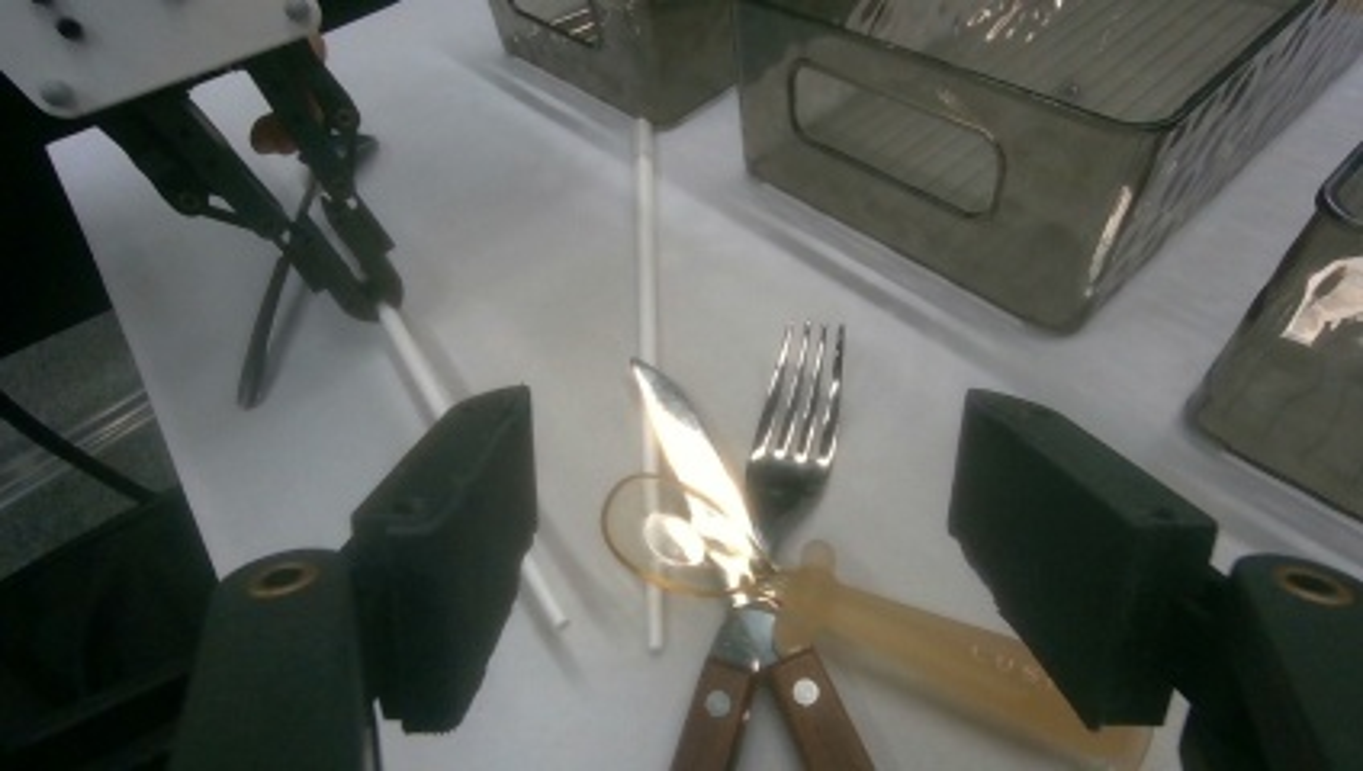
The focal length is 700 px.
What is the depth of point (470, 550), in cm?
7.5
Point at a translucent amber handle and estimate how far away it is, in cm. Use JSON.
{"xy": [972, 666], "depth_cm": 15.3}
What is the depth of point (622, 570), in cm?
19.6
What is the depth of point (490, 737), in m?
0.173
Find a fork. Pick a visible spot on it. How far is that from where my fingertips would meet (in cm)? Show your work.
Where the fingertips would meet: pixel (735, 427), depth ≈ 11.2 cm
Fork: pixel (798, 425), depth ≈ 21.5 cm
Forward = object depth - fingertip depth = 21.5 - 11.2 = 10.3 cm
Right of the fingertips ≈ 2.8 cm
Down from the fingertips ≈ 0.6 cm
Distance = sqrt(forward^2 + right^2 + down^2) = sqrt(10.3^2 + 2.8^2 + 0.6^2) = 10.7 cm
